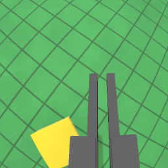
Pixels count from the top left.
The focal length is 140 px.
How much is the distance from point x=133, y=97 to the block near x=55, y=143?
11.3 centimetres

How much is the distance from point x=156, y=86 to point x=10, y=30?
22.6 centimetres

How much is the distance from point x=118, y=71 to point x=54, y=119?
10.2 centimetres

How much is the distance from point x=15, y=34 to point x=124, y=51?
15.8 centimetres

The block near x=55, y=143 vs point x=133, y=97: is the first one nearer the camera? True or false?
True

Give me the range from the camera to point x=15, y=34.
18.0 centimetres

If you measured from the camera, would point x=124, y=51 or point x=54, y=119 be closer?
Point x=54, y=119

